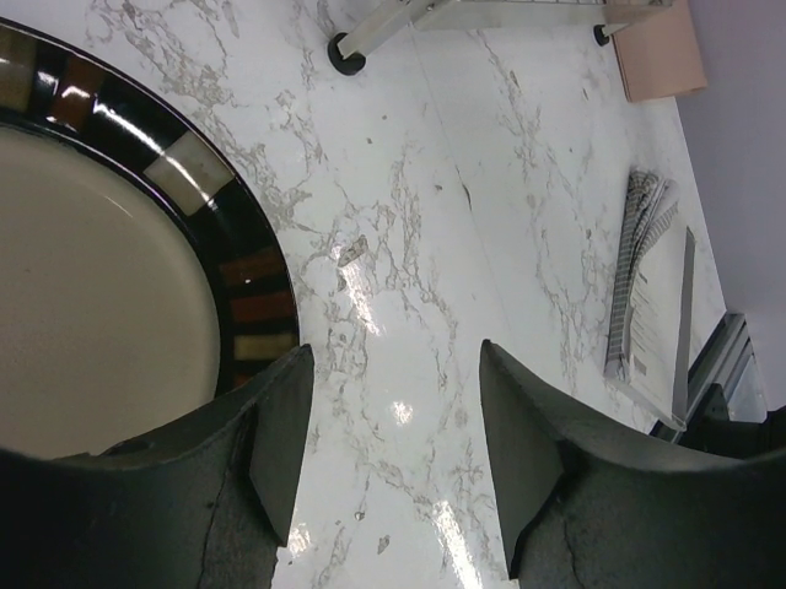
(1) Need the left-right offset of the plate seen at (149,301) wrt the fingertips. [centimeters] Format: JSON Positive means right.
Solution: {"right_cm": -10.1}
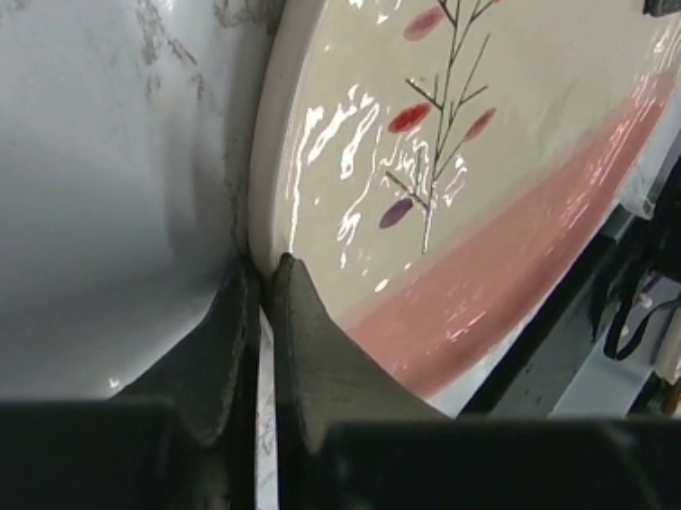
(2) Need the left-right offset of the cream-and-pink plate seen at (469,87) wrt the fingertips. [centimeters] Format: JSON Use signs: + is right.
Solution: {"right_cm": 5.0}
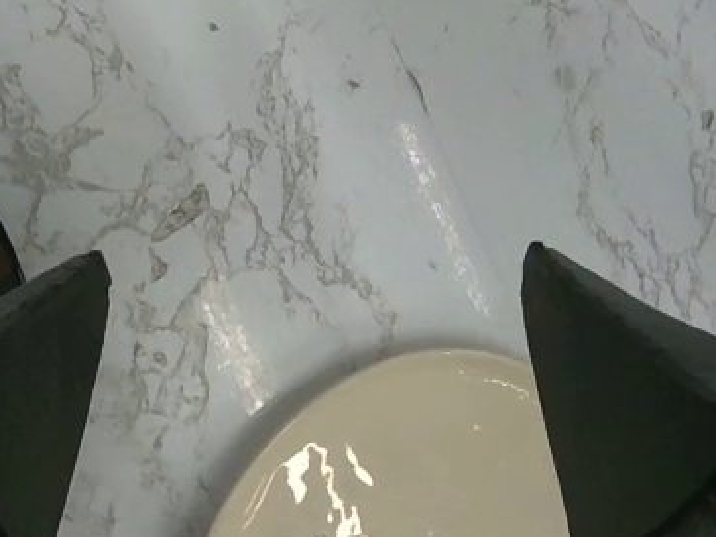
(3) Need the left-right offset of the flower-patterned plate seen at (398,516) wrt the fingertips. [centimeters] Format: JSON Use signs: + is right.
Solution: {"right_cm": 3.1}
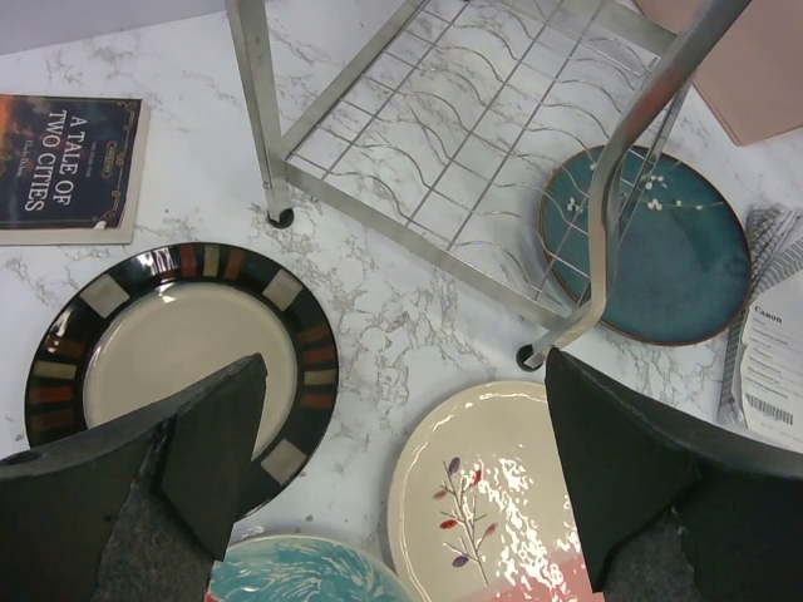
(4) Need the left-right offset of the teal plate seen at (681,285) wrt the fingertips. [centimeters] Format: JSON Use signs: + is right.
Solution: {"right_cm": 26.6}
